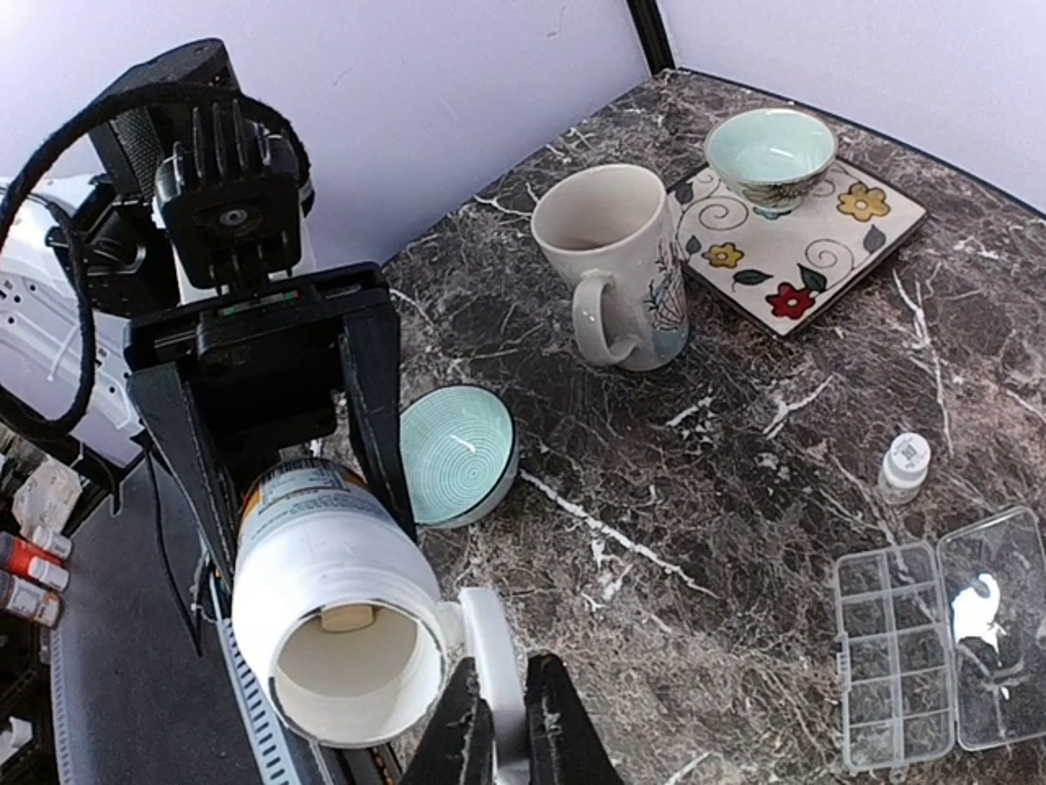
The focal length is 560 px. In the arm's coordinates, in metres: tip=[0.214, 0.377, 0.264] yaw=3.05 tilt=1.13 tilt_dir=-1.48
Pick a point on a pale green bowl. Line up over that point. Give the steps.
Pale green bowl: pixel (460, 448)
Where the gripper would land: (672, 722)
Offset right in the image ≈ -0.133 m
Offset up in the image ≈ 0.209 m
Image right, in the arm's axes = (cos(yaw), sin(yaw)) = (cos(3.05), sin(3.05)) = (-0.996, 0.091)
Image up, in the arm's axes = (-sin(yaw), cos(yaw)) = (-0.091, -0.996)
Move = offset right × image right + offset up × image up = -0.133 × (-0.996, 0.091) + 0.209 × (-0.091, -0.996) = (0.113, -0.220) m
New position = tip + move = (0.214, 0.377) + (0.113, -0.220) = (0.327, 0.157) m
Length of the move = √(0.113² + (-0.220)²) = 0.247 m
Lined up already (within 0.02 m)? 0.247 ≥ 0.02, so no
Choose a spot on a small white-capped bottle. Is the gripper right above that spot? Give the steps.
Small white-capped bottle: pixel (906, 462)
Where the gripper would land: (672, 722)
Offset right in the image ≈ 0.162 m
Offset up in the image ≈ 0.110 m
Image right, in the arm's axes = (cos(yaw), sin(yaw)) = (cos(3.05), sin(3.05)) = (-0.996, 0.091)
Image up, in the arm's axes = (-sin(yaw), cos(yaw)) = (-0.091, -0.996)
Move = offset right × image right + offset up × image up = 0.162 × (-0.996, 0.091) + 0.110 × (-0.091, -0.996) = (-0.171, -0.095) m
New position = tip + move = (0.214, 0.377) + (-0.171, -0.095) = (0.043, 0.282) m
Length of the move = √((-0.171)² + (-0.095)²) = 0.196 m
Lined up (within 0.02 m)? 0.196 ≥ 0.02, so no
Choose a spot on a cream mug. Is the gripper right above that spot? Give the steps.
Cream mug: pixel (600, 228)
Where the gripper would land: (672, 722)
Offset right in the image ≈ 0.012 m, after correcting for the viewing angle (in raw pixels, the point is left of the landing spot)
Offset up in the image ≈ 0.314 m
Image right, in the arm's axes = (cos(yaw), sin(yaw)) = (cos(3.05), sin(3.05)) = (-0.996, 0.091)
Image up, in the arm's axes = (-sin(yaw), cos(yaw)) = (-0.091, -0.996)
Move = offset right × image right + offset up × image up = 0.012 × (-0.996, 0.091) + 0.314 × (-0.091, -0.996) = (-0.041, -0.312) m
New position = tip + move = (0.214, 0.377) + (-0.041, -0.312) = (0.173, 0.065) m
Length of the move = √((-0.041)² + (-0.312)²) = 0.315 m
Lined up (within 0.02 m)? 0.315 ≥ 0.02, so no
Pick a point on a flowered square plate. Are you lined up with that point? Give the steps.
Flowered square plate: pixel (786, 265)
Where the gripper would land: (672, 722)
Offset right in the image ≈ 0.153 m
Offset up in the image ≈ 0.318 m
Image right, in the arm's axes = (cos(yaw), sin(yaw)) = (cos(3.05), sin(3.05)) = (-0.996, 0.091)
Image up, in the arm's axes = (-sin(yaw), cos(yaw)) = (-0.091, -0.996)
Move = offset right × image right + offset up × image up = 0.153 × (-0.996, 0.091) + 0.318 × (-0.091, -0.996) = (-0.181, -0.303) m
New position = tip + move = (0.214, 0.377) + (-0.181, -0.303) = (0.033, 0.074) m
Length of the move = √((-0.181)² + (-0.303)²) = 0.353 m
Lined up (within 0.02 m)? 0.353 ≥ 0.02, so no
